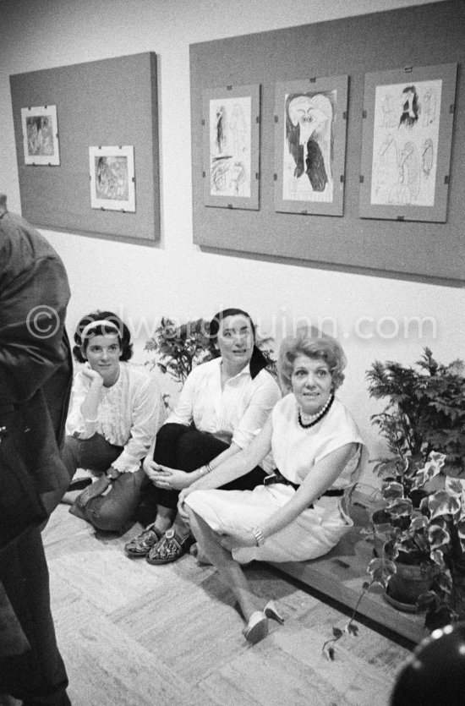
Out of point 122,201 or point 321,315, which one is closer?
point 321,315

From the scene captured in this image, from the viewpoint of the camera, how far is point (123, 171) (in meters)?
4.44

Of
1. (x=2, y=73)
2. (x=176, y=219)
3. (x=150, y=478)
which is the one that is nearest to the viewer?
(x=150, y=478)

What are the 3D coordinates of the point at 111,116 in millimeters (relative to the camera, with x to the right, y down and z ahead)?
(-790, -1541, 4434)

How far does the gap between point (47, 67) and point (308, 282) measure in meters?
2.81

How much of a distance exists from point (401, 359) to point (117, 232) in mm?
2251

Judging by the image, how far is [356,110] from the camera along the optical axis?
311cm

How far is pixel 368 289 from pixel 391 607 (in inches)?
58.8

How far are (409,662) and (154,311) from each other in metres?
4.06

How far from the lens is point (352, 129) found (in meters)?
3.15

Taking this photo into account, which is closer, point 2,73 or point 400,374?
point 400,374

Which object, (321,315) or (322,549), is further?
(321,315)

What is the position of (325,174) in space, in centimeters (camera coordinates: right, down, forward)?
(45, -86, 329)

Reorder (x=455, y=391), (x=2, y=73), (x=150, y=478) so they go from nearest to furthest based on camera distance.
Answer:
(x=455, y=391) → (x=150, y=478) → (x=2, y=73)

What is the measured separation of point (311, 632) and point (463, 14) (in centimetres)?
247

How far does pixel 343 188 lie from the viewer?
3232mm

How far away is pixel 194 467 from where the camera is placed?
309 centimetres

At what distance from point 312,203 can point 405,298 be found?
0.67m

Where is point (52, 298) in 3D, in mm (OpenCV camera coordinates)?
(-453, -137, 1718)

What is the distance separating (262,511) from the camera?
105 inches

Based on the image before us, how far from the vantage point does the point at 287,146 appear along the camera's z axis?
11.2 feet

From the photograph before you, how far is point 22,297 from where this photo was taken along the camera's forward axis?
1.67m

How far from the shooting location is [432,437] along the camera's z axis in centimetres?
255
